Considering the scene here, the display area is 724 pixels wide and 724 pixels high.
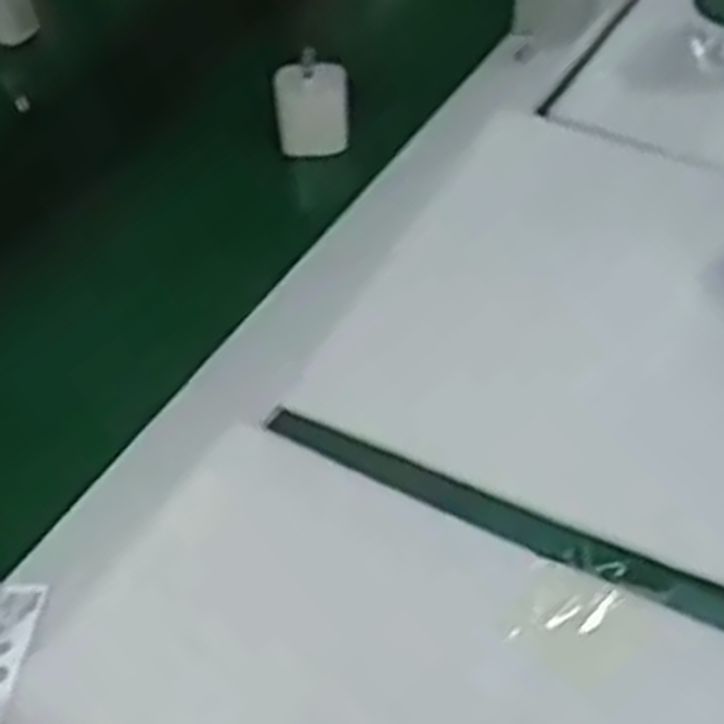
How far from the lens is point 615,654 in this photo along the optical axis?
49.9 centimetres

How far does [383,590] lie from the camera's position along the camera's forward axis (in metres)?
0.532

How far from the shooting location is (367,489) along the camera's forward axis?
57.3cm

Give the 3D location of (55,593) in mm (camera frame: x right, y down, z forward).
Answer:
(-141, 107, 550)

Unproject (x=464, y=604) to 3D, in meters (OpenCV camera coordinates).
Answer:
(0.044, 0.105, 0.522)

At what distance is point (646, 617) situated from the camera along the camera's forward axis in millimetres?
516

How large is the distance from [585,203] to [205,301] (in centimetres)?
22.6

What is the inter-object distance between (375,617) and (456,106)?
397 mm

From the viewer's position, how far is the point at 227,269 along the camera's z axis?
2.409 ft

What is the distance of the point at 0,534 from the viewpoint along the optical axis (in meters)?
0.776

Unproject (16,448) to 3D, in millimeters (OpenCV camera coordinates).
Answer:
(-221, 56, 769)

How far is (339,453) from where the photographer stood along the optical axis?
23.34 inches

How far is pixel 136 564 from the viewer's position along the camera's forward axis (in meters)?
0.553

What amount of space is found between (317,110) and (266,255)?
0.312 ft

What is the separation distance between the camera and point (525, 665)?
504 millimetres

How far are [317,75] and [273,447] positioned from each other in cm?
26.3
